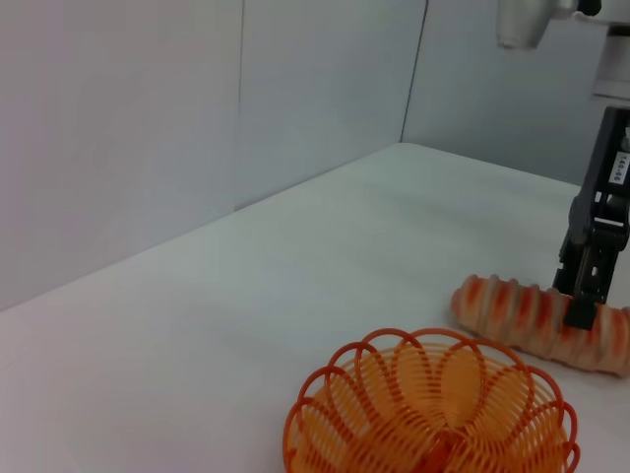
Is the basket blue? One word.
No
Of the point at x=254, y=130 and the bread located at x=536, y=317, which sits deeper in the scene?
point at x=254, y=130
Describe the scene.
An orange woven basket with a looped rim sits on a white surface, partly cut off by the bottom of the photo. Behind it to the right is a long, ridged, bread-like item with reddish-brown markings, with a black gripper at it. Plain pale panels stand behind the surface.
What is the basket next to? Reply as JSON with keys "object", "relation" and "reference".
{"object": "orange basket", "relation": "next to", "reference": "long bread-like item"}
